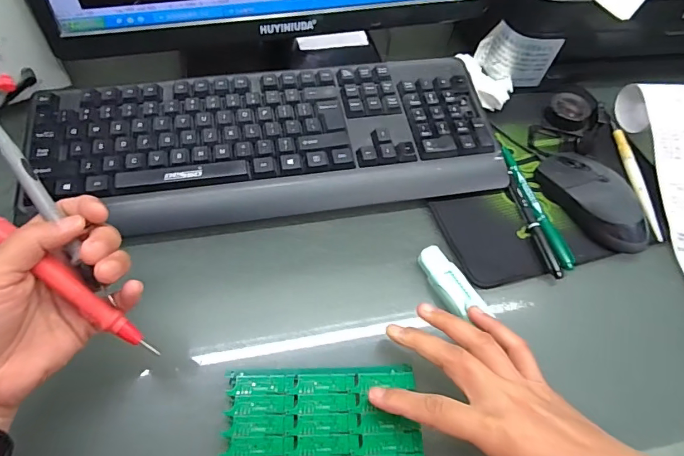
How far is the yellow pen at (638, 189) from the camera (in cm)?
44.0
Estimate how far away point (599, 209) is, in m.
0.388
